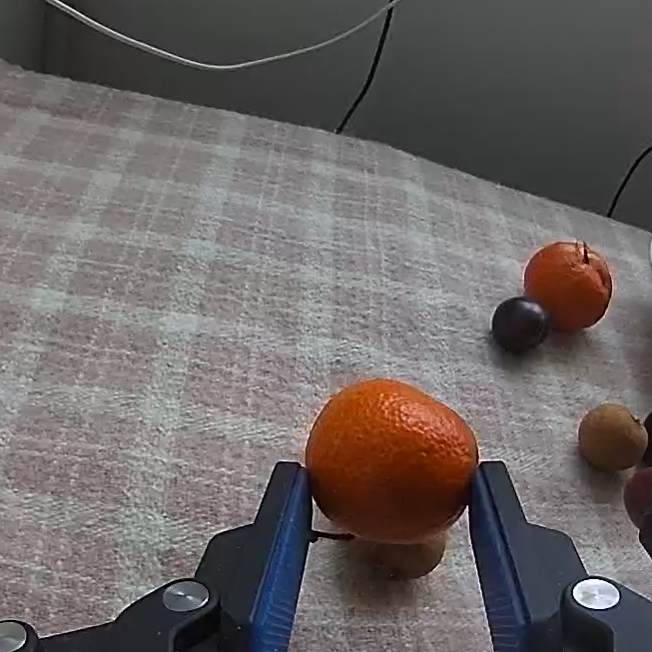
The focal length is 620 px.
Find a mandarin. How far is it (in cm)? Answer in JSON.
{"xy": [390, 458], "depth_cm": 11.5}
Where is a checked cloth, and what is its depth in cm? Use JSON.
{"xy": [4, 309], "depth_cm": 17.7}
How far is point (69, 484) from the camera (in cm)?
14.7
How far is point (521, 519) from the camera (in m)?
0.100
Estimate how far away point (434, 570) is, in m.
0.173
